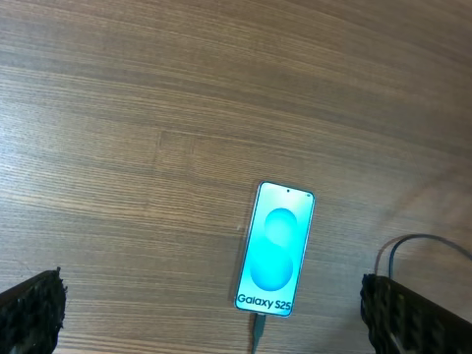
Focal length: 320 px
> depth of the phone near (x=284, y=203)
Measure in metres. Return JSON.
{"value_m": 0.368}
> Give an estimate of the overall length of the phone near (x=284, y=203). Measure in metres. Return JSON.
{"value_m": 0.144}
